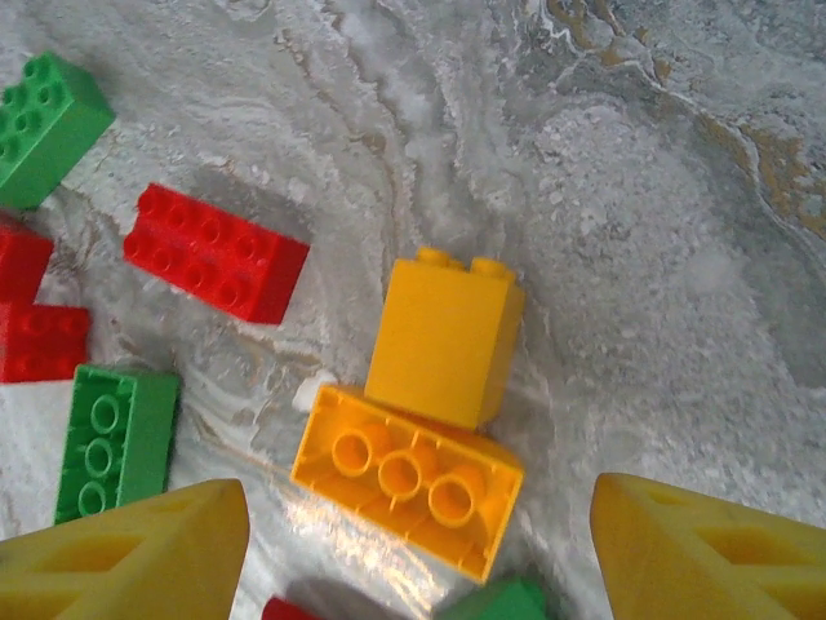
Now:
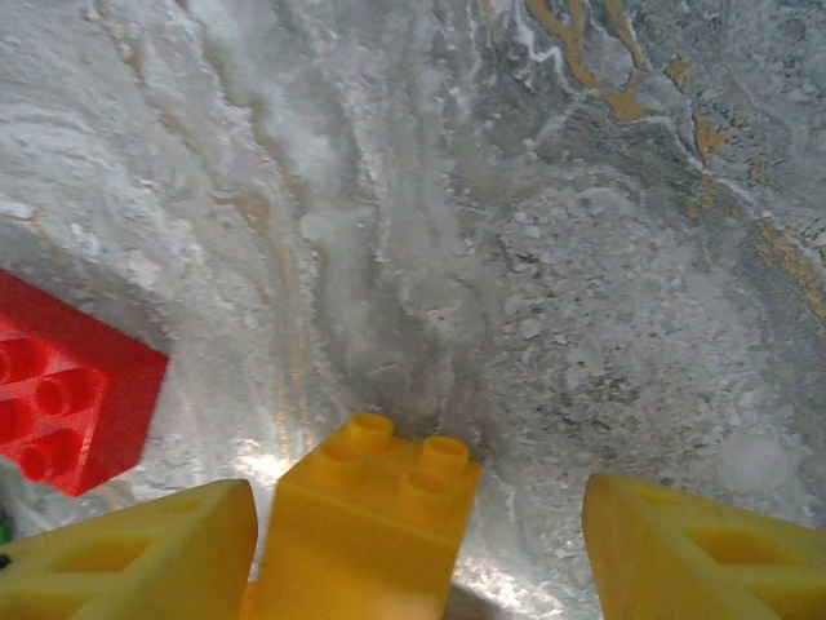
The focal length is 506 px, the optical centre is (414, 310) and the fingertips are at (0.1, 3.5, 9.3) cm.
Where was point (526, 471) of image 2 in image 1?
[556, 295]
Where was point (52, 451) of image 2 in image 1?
[238, 287]
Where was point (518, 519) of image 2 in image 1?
[551, 332]
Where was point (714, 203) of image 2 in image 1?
[670, 107]
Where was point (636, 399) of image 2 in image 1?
[629, 236]
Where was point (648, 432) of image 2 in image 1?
[638, 258]
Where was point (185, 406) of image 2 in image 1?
[318, 278]
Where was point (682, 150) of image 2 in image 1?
[647, 78]
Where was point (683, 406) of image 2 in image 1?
[660, 237]
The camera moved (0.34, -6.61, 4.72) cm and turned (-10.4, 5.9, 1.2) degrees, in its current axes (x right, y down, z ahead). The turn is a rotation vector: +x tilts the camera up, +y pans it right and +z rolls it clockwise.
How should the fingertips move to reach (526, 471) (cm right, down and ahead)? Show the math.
Same point in image 1: (556, 295)
Lens distortion: small
Without the rotation = (556, 295) rotated by (10.4, -5.9, -1.2) degrees = (502, 200)
Parallax in y = 200 - 471 = -271 px
Pixels from centre = 200 - 310 = -110 px
Depth = (focal length * move down - pixels from centre * move ahead) / parallax = (506 * (-6.61) - (-110) * 4.72) / (-271) = (-3344.66 - (-519.2)) / (-271) = -2825.46 / (-271) = 10.4 cm
Right of the camera = (x - centre x) * depth / focal length = (526 - 414) * 10.4 / 506 = 2.3 cm
Down from the camera = (y - centre y) * depth / focal length = (471 - 310) * 10.4 / 506 = 3.3 cm
From the fingertips = (right, down, depth) - fingertips = (2.3, 3.3, 10.4) - (0.1, 3.5, 9.3) = (2.2, -0.2, 1.1) cm
If I closed now, would that point be between the fingertips? maybe
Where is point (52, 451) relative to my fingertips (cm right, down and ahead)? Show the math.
Same point in image 1: (238, 287)
Lens distortion: small
Without the rotation = (238, 287) rotated by (10.4, -5.9, -1.2) degrees = (170, 195)
Parallax in y = 195 - 451 = -256 px
Pixels from centre = 195 - 310 = -115 px
Depth = (focal length * move down - pixels from centre * move ahead) / parallax = (506 * (-6.61) - (-115) * 4.72) / (-256) = (-3344.66 - (-542.8)) / (-256) = -2801.86 / (-256) = 10.9 cm
Right of the camera = (x - centre x) * depth / focal length = (52 - 414) * 10.9 / 506 = -7.8 cm
Down from the camera = (y - centre y) * depth / focal length = (451 - 310) * 10.9 / 506 = 3.0 cm
From the fingertips = (right, down, depth) - fingertips = (-7.8, 3.0, 10.9) - (0.1, 3.5, 9.3) = (-7.9, -0.5, 1.6) cm
If I closed now, would that point be between the fingertips? no
